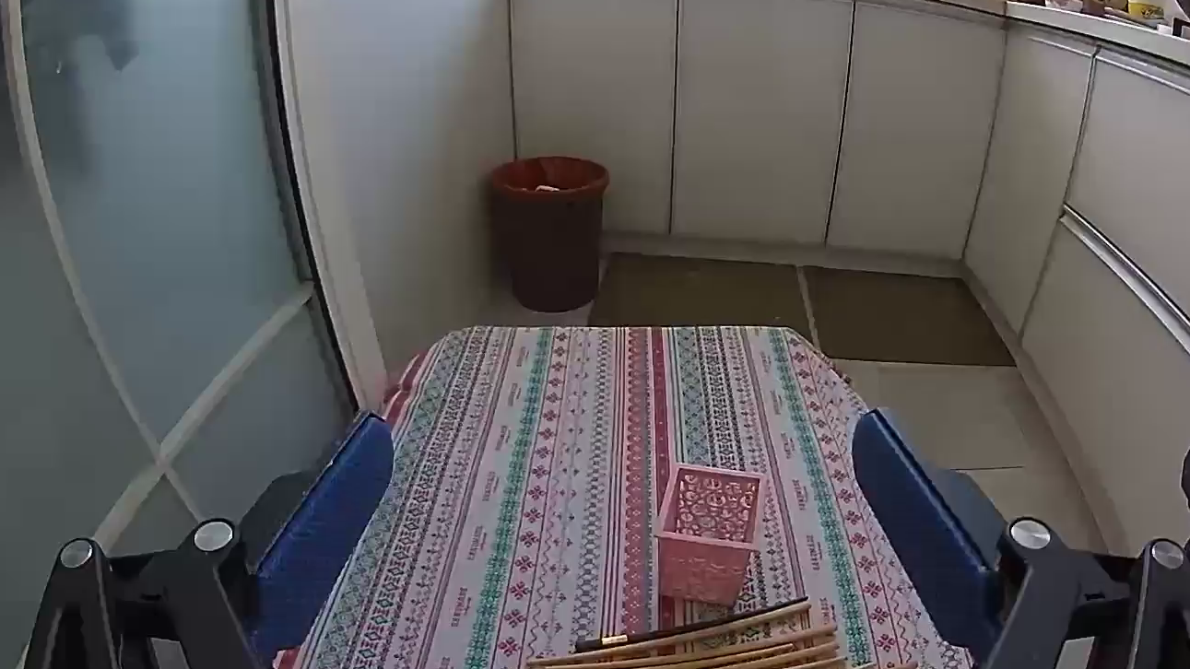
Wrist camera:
width across the red waste bin: 24.4 centimeters
the red waste bin compared to the pink basket, nearer: The pink basket
the red waste bin max extent: 37.6 centimeters
